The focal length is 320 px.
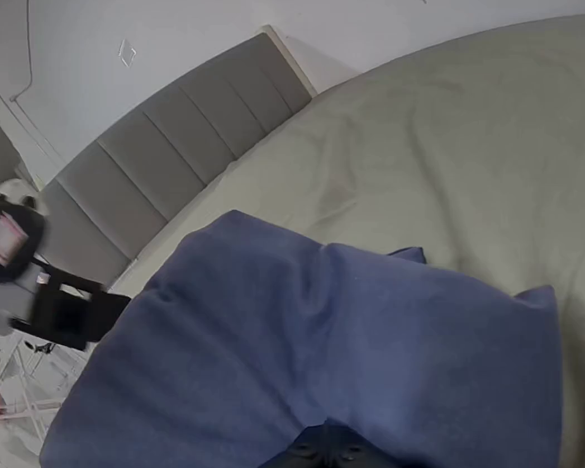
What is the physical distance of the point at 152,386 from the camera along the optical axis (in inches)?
4.94

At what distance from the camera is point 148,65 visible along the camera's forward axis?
6.019ft

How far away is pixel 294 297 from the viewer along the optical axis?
0.443ft

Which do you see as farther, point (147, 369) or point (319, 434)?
point (147, 369)

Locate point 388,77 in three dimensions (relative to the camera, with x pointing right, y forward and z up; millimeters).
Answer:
(205, 667, 370)

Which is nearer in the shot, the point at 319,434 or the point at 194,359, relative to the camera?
the point at 319,434

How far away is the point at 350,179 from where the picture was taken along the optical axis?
0.274 meters

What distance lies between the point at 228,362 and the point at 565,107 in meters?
0.287

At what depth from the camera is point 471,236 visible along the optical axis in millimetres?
135

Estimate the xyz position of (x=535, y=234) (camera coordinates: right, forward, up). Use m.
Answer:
(0.105, 0.112, 0.005)

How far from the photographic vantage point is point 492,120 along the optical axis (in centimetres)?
21.6

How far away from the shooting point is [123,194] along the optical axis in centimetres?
85.2

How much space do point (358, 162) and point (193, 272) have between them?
0.202m

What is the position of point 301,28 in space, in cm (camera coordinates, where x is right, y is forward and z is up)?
(1.4, 113.2, 83.4)

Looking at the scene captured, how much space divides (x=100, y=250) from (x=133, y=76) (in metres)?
1.828

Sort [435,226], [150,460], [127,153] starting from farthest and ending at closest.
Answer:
[127,153]
[435,226]
[150,460]

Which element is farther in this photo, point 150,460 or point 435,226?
point 435,226

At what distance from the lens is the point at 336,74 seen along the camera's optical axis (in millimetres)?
1204

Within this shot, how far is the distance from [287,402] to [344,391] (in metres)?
0.029

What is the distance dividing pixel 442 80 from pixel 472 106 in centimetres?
17.5

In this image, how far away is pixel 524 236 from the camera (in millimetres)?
114

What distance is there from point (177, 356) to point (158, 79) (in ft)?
7.346

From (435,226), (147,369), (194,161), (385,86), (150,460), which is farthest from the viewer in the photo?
(194,161)
